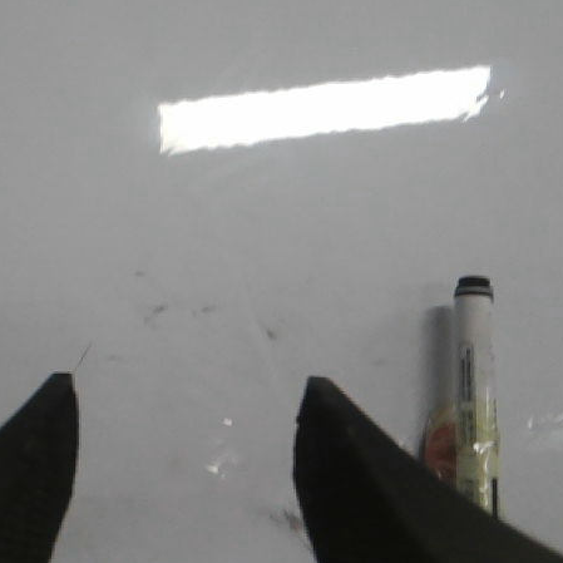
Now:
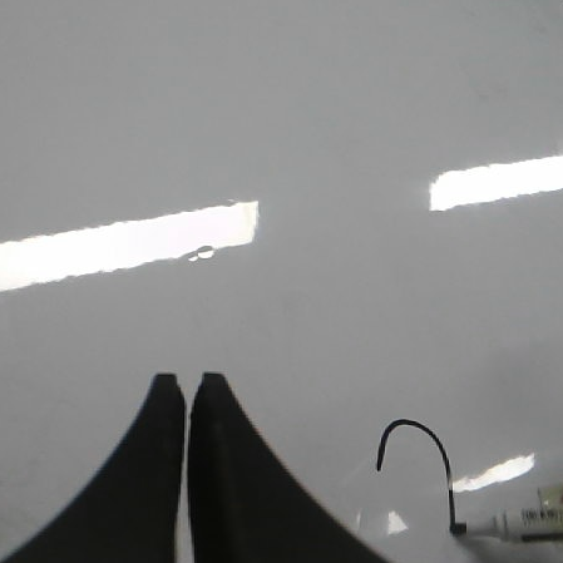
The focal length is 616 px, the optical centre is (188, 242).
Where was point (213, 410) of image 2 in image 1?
on the gripper
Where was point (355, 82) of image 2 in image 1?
out of view
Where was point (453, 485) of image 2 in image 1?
out of view
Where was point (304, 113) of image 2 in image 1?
out of view
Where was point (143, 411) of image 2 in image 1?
on the gripper
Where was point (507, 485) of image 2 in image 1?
out of view
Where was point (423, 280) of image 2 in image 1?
out of view
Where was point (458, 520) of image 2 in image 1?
out of view
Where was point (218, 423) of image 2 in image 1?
on the gripper
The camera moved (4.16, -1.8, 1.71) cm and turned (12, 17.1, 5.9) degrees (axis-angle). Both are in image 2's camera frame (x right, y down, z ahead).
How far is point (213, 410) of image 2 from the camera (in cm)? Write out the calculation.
Match in image 1: it moves with the camera, so can't triangulate
Depth by eye ≈ 9.6 cm
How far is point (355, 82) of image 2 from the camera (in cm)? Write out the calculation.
Match in image 1: out of view, so can't triangulate
Depth by eye ≈ 44.3 cm
